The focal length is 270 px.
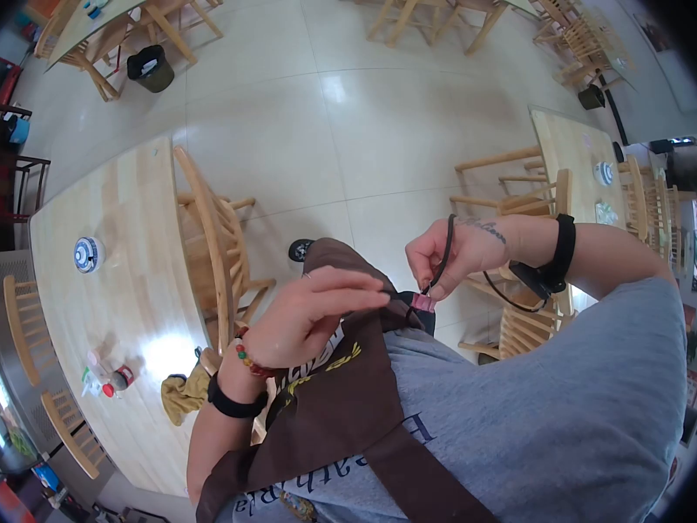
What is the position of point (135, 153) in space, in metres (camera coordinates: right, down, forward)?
(-0.590, -0.314, 0.531)

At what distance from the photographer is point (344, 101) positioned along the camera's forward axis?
52.99 inches

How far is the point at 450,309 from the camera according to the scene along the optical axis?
155.7 centimetres

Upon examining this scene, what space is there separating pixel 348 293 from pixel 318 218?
3.801 feet

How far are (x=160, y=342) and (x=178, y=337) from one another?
79 mm

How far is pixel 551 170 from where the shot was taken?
0.74 m

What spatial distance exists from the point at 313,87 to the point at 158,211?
1.21 metres

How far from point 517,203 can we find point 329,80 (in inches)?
47.68

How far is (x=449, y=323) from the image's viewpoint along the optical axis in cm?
156.2

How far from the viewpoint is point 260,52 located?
1.27 meters

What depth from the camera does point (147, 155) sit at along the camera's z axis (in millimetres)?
537

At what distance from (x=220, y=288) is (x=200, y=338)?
23.7 cm

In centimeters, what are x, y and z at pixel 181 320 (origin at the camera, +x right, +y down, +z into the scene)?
(-44.2, 15.5, 60.0)

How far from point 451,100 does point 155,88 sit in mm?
1934

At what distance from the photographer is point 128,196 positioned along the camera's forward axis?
54.2 cm

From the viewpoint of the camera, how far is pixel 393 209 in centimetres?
143.7

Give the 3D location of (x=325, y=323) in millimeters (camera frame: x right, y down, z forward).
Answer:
(-22, 58, 249)

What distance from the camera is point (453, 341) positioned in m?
1.57
